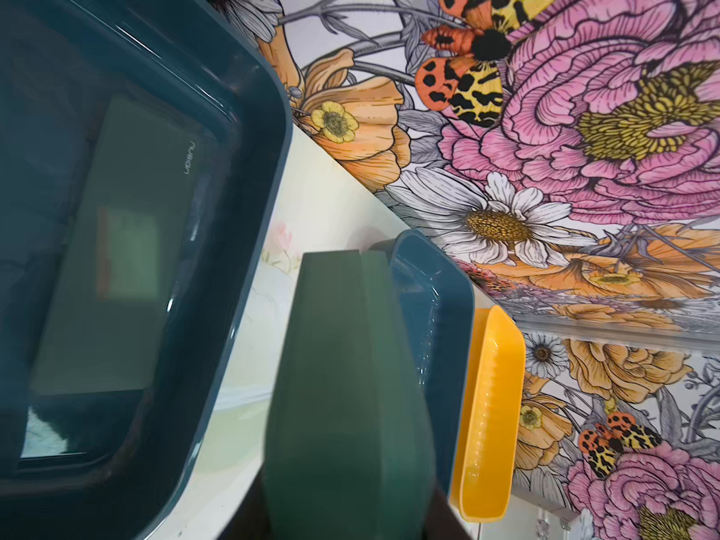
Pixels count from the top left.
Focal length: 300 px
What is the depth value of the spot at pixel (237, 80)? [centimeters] Around 26.4 cm.
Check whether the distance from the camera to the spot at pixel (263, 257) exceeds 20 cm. yes
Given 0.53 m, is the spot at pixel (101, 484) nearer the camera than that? yes
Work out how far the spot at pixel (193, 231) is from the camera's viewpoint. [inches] About 10.4 in from the camera.
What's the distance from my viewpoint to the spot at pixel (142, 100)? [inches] Depth: 9.4 in.
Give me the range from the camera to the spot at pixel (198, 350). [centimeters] Depth: 23.9 cm.
